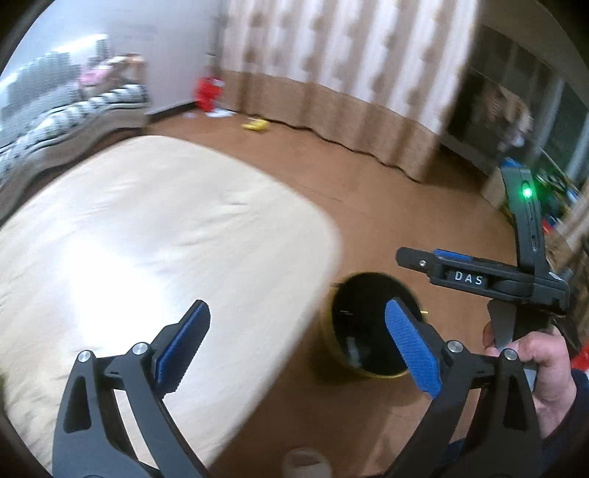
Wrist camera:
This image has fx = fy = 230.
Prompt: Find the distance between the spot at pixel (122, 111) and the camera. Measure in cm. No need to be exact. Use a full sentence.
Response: Relative to the camera, the spot at pixel (122, 111) sits at a depth of 67 cm.

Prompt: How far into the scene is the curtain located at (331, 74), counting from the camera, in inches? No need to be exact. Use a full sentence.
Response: Measured from the camera, the curtain located at (331, 74) is 52 in away.

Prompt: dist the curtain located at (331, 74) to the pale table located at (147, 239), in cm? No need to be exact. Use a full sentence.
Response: A string stretched from the curtain located at (331, 74) to the pale table located at (147, 239) would measure 169 cm.

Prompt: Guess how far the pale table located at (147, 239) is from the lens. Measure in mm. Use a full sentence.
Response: The pale table located at (147, 239) is at a depth of 215 mm.

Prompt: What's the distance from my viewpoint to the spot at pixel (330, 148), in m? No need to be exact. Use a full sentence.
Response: The camera sees the spot at pixel (330, 148) at a depth of 1.57 m.

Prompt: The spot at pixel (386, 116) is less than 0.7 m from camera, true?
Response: no

